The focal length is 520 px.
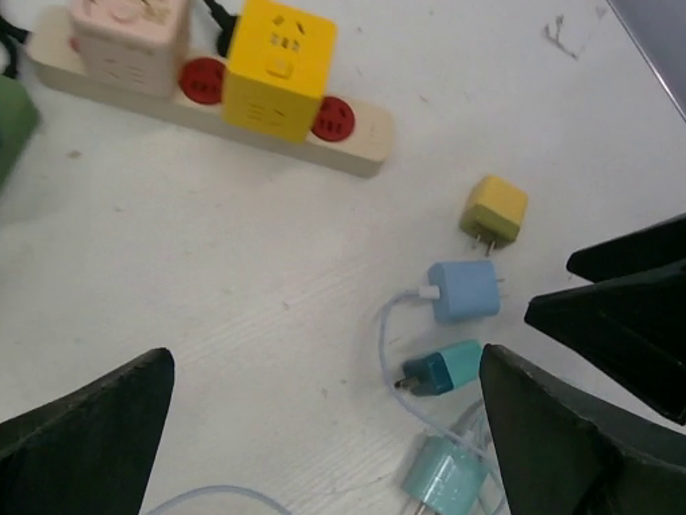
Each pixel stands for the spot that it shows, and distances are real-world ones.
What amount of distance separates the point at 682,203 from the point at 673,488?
52.7 centimetres

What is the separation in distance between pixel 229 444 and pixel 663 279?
0.26 m

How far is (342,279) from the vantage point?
0.38 metres

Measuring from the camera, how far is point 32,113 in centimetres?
34.1

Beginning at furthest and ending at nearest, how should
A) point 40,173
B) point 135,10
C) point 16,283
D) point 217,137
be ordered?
point 217,137 > point 40,173 > point 16,283 > point 135,10

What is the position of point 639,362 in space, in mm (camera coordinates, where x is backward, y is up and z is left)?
(-221, -46, -129)

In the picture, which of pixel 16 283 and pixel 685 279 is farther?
pixel 16 283

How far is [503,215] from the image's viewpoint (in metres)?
0.40

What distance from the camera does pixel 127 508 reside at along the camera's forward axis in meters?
0.12

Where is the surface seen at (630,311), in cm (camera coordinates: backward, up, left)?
(-22.0, -2.3, -12.4)

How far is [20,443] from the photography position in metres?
0.08

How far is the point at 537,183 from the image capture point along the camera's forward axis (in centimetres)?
45.2

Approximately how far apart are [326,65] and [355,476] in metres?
0.27

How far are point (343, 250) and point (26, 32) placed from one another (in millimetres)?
260

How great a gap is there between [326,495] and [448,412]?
104 mm

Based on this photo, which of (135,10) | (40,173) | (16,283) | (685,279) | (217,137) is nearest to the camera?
(685,279)

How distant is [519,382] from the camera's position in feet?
0.38

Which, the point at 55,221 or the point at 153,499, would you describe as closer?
the point at 153,499

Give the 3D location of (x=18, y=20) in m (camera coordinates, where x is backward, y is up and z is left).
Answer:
(-0.368, 0.164, 0.225)

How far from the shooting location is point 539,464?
4.02 inches

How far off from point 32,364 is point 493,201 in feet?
1.09

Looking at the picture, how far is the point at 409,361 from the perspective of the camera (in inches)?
14.30

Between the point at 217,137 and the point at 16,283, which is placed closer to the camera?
the point at 16,283
